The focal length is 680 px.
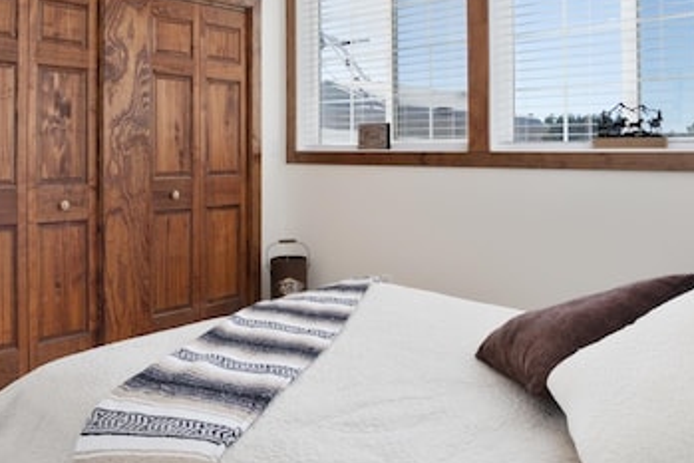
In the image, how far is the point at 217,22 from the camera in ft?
12.8

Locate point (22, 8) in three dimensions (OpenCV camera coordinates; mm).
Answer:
(-1523, -1043, 2946)

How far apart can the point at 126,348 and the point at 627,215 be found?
2284mm

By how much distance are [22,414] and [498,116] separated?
2.72 metres

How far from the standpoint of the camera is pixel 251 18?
4067 mm

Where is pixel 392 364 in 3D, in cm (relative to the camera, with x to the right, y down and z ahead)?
(10, 30, 164)

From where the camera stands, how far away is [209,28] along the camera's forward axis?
12.7ft

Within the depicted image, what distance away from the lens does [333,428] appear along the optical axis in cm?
128

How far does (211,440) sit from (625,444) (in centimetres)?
64

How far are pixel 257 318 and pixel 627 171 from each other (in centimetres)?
190

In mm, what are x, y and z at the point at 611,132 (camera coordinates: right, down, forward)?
(1161, -455, 3190)

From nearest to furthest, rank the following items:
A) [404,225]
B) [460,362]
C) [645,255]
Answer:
[460,362] → [645,255] → [404,225]

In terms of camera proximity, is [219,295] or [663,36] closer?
[663,36]

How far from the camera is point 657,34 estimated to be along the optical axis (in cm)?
310

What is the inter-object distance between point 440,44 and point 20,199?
2.33 m

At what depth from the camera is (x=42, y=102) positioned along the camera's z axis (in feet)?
10.1

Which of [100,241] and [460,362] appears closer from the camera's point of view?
[460,362]

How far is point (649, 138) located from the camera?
3.08 m

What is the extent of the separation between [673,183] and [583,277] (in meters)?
0.55

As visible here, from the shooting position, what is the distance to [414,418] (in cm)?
136

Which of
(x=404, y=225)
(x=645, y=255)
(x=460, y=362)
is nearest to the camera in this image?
(x=460, y=362)

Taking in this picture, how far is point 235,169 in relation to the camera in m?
4.11

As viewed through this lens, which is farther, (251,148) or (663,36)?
(251,148)
